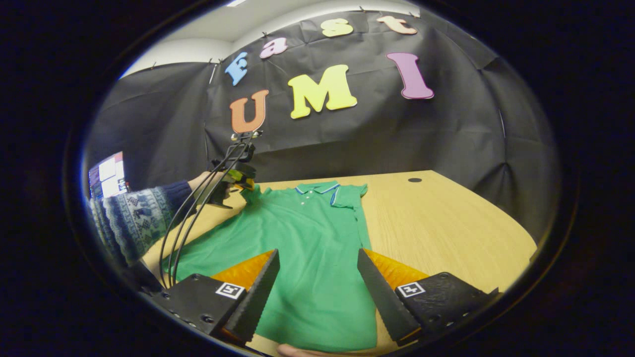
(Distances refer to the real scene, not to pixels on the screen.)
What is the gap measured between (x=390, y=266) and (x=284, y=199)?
0.436 m

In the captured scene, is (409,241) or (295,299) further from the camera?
(409,241)

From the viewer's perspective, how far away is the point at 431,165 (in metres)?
0.595

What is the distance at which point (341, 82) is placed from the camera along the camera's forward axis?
2.011 feet

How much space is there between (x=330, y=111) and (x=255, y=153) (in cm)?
49.0

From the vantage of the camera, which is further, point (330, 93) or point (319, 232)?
point (330, 93)

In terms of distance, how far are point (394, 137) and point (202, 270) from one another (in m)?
0.803

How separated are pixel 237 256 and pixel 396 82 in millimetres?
864

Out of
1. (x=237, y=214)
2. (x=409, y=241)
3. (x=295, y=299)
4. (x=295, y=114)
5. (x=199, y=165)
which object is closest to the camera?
(x=295, y=299)

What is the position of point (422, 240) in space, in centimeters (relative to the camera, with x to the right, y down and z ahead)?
(18.3, 11.5, 21.9)

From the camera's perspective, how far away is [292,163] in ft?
2.622

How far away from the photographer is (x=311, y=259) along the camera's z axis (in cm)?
23.3

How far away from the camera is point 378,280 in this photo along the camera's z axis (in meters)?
0.086

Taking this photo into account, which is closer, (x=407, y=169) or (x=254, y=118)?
(x=407, y=169)

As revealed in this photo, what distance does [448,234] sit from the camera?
0.675 feet

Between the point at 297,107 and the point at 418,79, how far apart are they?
61.9cm

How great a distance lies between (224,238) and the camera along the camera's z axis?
1.001 ft

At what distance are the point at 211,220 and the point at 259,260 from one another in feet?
1.350

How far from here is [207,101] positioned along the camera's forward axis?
0.838 m

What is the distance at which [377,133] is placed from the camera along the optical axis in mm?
629

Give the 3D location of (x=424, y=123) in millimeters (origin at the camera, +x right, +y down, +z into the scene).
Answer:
(464, -296, 534)

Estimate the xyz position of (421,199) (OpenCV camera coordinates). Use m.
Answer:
(0.280, 0.050, 0.364)

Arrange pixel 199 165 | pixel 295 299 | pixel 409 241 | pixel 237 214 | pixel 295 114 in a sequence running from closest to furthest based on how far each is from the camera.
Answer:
pixel 295 299 < pixel 409 241 < pixel 237 214 < pixel 295 114 < pixel 199 165
